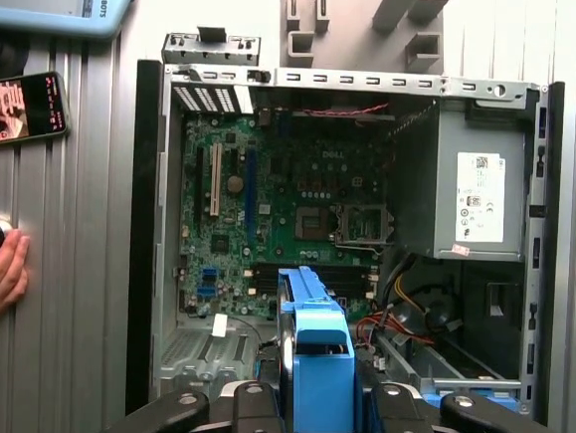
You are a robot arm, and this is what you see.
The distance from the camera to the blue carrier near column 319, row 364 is 13.4 cm.
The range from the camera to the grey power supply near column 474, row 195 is 34.4 cm.
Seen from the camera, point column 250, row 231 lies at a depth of 47.7 cm.
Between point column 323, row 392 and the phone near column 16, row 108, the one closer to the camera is point column 323, row 392.
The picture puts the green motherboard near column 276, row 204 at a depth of 47.9 cm.
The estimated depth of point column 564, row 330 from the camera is 51.1 cm.
